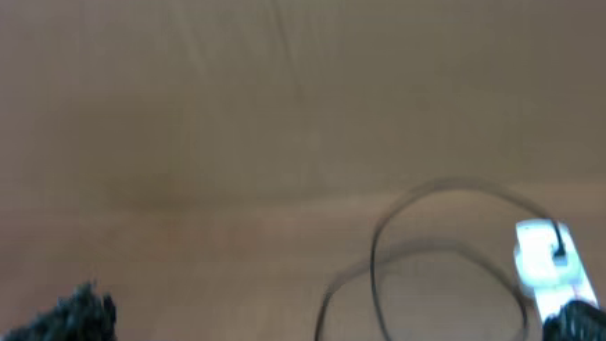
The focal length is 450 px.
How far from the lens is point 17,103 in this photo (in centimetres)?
78.3

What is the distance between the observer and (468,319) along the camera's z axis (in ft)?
1.742

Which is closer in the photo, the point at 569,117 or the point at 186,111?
the point at 569,117

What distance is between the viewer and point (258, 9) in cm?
60.1

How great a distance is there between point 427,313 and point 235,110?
15.95 inches

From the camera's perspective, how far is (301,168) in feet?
2.456

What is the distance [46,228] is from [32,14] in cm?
42.3

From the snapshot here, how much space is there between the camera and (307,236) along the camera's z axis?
711 millimetres

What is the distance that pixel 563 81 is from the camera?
22.53 inches

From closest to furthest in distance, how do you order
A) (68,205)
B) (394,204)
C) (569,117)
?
(569,117) → (394,204) → (68,205)

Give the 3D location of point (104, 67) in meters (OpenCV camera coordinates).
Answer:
(-0.300, -0.158, 0.706)

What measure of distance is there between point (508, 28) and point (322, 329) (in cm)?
45.0

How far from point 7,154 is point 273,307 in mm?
595

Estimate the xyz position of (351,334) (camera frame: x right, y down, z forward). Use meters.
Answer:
(0.061, 0.202, 0.558)

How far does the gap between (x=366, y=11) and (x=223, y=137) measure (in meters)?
0.310

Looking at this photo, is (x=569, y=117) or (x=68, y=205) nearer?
(x=569, y=117)

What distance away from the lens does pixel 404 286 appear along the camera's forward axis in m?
0.592

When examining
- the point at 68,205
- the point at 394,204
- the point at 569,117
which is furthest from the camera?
the point at 68,205

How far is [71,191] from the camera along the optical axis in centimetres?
89.1

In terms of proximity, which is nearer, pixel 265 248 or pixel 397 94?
pixel 397 94

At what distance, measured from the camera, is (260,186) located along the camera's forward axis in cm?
79.0

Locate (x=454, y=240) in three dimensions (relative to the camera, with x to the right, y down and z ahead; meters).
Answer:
(0.215, 0.099, 0.626)

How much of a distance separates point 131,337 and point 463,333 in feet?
1.459
